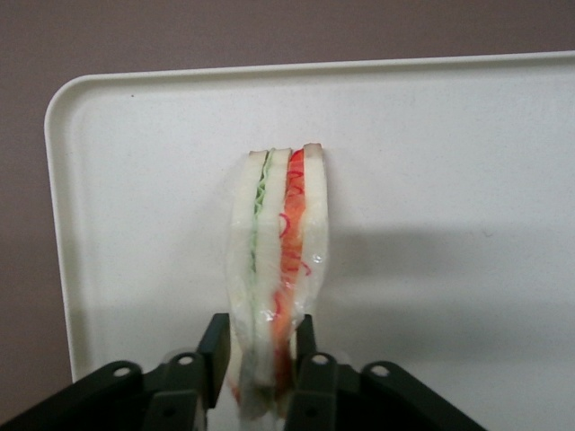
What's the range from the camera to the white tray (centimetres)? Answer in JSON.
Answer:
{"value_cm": 21.8}
